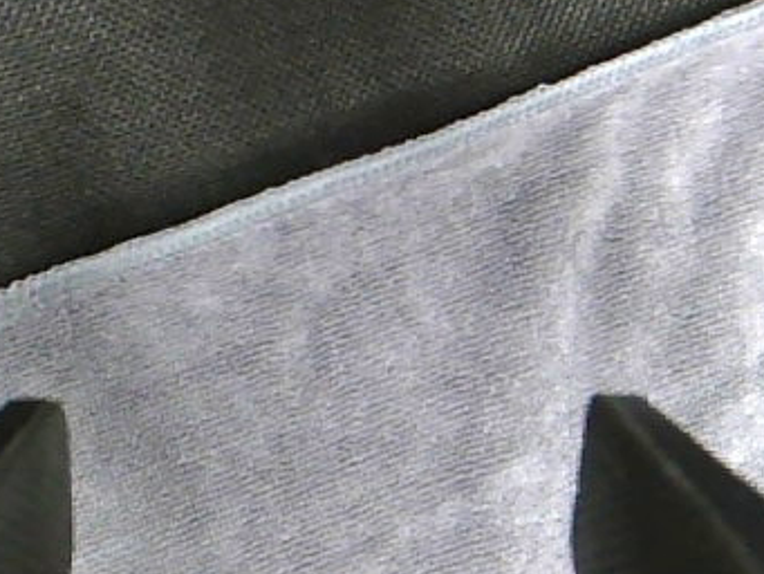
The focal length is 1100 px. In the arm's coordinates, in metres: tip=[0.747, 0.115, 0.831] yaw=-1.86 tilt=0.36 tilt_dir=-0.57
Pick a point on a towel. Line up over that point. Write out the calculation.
Towel: at (507, 348)
Where the gripper would land: (258, 335)
Gap right in the image ≈ 0.051 m
Gap up in the image ≈ -0.002 m
Image right, in the arm's axes = (cos(yaw), sin(yaw)) = (cos(-1.86), sin(-1.86)) = (-0.285, -0.958)
Image up, in the arm's axes = (-sin(yaw), cos(yaw)) = (0.958, -0.285)
Move = gap right × image right + gap up × image up = 0.051 × (-0.285, -0.958) + (-0.002) × (0.958, -0.285) = (-0.016, -0.048) m
New position = tip + move = (0.747, 0.115) + (-0.016, -0.048) = (0.731, 0.067) m
Length of the move = √((-0.016)² + (-0.048)²) = 0.051 m
Lined up to begin with (within 0.02 m)? 0.051 ≥ 0.02, so no
